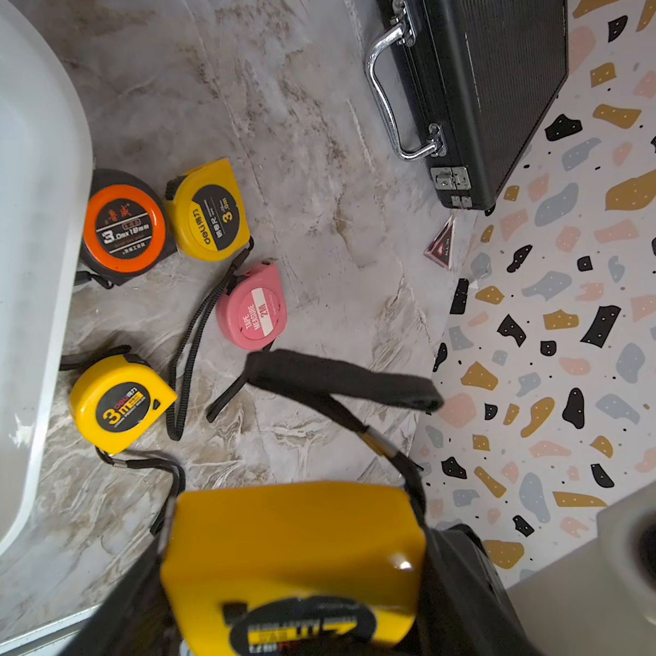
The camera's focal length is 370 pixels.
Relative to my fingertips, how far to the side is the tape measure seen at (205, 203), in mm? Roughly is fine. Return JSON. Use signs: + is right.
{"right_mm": -61}
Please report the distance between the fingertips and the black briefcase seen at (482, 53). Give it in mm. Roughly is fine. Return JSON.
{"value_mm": 390}
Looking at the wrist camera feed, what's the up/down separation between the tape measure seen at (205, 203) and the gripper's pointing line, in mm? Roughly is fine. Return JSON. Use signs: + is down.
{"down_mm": -55}
